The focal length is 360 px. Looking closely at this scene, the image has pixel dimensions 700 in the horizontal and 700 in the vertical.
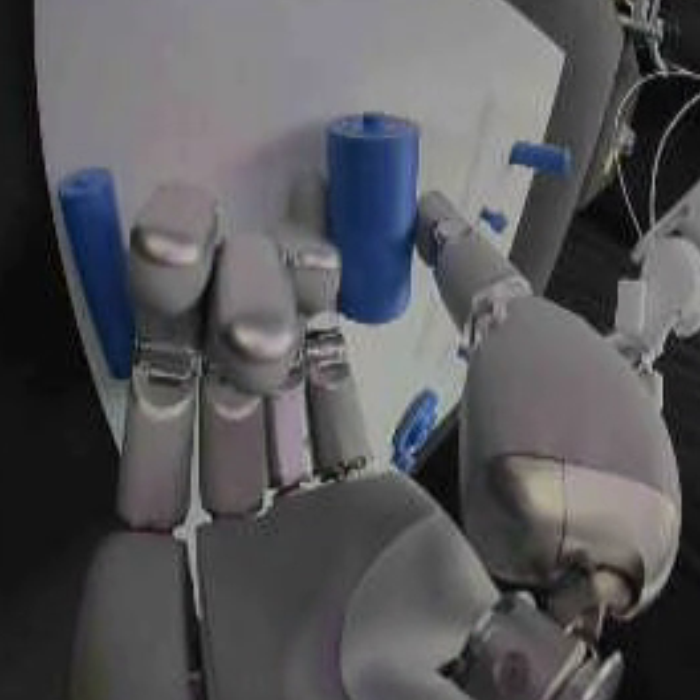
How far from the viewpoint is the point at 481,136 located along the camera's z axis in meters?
0.21

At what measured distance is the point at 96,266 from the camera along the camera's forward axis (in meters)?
0.08

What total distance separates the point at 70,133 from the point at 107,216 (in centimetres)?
2.3

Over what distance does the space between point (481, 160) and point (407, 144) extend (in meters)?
0.14

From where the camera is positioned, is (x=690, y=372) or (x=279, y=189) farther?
(x=690, y=372)

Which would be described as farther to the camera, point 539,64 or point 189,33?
point 539,64

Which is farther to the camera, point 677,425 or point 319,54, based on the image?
point 677,425

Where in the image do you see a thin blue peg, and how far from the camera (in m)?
(94, 269), 0.081 m

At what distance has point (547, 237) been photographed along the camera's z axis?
500 millimetres

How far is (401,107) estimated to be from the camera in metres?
0.15

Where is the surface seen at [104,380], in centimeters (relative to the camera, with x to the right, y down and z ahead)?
(-8.7, 1.2, 11.3)

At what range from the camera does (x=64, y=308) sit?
0.10 meters

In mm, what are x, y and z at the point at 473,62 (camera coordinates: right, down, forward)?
(71, -133, 170)

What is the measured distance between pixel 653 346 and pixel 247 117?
441mm

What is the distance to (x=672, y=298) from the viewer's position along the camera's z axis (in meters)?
0.29

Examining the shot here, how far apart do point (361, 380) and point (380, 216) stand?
133 millimetres

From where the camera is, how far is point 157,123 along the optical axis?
8.8cm

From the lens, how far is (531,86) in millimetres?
233

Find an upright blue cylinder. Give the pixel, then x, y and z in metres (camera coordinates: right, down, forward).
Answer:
[372,210], at (0.008, -0.040, 0.123)
